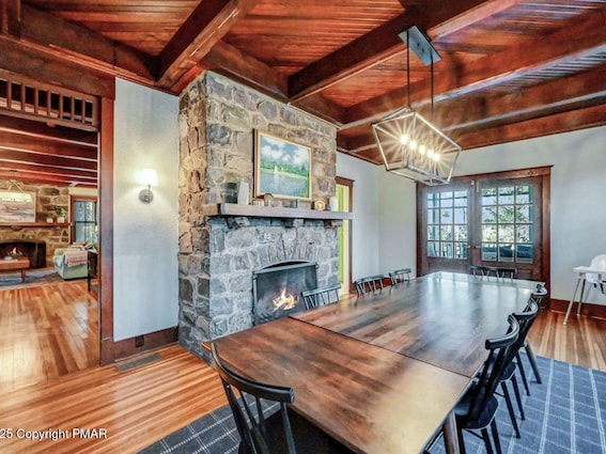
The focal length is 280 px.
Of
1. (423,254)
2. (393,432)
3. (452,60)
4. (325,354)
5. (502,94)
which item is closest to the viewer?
(393,432)

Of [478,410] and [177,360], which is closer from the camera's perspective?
[478,410]

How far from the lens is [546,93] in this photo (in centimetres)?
321

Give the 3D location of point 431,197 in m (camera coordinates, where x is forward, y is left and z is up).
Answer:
(5.40, -2.50, 0.58)

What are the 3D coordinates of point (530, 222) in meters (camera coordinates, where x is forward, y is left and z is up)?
(4.37, -3.64, 0.07)

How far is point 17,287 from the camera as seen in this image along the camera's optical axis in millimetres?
6027

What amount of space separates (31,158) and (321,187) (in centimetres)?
597

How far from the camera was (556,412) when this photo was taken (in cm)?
194

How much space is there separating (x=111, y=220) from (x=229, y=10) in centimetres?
216

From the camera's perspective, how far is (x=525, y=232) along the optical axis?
4.42 metres

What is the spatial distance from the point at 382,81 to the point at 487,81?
108 centimetres

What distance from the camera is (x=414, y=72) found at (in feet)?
9.77

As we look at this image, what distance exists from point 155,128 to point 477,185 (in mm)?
4954

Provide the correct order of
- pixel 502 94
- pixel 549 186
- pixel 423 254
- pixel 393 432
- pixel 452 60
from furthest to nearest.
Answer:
pixel 423 254
pixel 549 186
pixel 502 94
pixel 452 60
pixel 393 432

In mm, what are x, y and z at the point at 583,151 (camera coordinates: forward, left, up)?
(3932, -4065, 1100)

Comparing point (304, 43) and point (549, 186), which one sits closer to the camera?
point (304, 43)

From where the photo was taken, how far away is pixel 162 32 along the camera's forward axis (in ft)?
8.38

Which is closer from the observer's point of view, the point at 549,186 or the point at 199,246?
the point at 199,246

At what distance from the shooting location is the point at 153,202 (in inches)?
122

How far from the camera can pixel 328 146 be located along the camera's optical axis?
4042 mm

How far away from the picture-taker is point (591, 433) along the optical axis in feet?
5.70

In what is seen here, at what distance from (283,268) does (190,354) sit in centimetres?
130

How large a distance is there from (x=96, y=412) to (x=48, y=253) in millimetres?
8852
